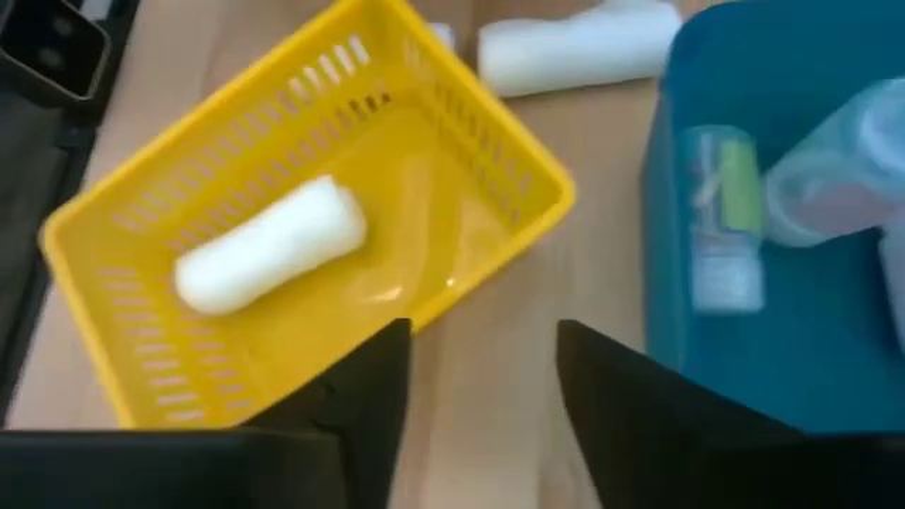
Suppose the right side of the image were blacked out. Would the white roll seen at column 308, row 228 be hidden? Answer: No.
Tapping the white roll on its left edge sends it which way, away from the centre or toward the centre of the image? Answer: Toward the centre.
